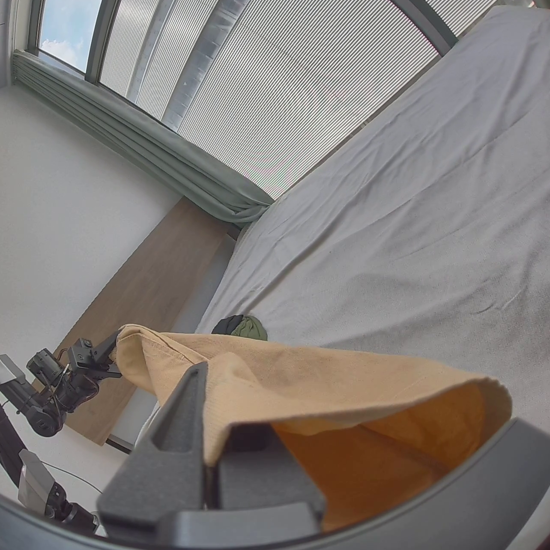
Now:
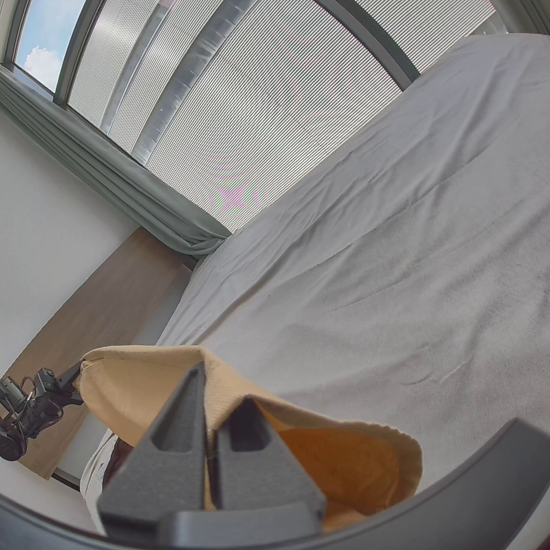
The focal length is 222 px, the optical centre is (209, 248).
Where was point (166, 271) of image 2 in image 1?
[211, 240]
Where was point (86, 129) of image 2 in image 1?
[123, 104]
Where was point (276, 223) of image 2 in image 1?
[326, 186]
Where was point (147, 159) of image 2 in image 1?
[187, 130]
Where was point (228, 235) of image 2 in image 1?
[272, 202]
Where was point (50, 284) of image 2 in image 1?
[100, 255]
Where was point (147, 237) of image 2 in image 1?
[191, 206]
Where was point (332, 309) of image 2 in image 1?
[398, 257]
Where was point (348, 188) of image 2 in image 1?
[399, 149]
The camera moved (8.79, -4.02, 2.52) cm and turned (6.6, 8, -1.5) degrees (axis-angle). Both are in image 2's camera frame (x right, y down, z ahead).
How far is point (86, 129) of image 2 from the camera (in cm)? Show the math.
In image 1: (123, 104)
Lens distortion: too large to triangulate
Depth by eye ≈ 124.3 cm
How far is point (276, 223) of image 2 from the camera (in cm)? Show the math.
In image 1: (326, 186)
Lens distortion: too large to triangulate
Depth by eye ≈ 87.9 cm
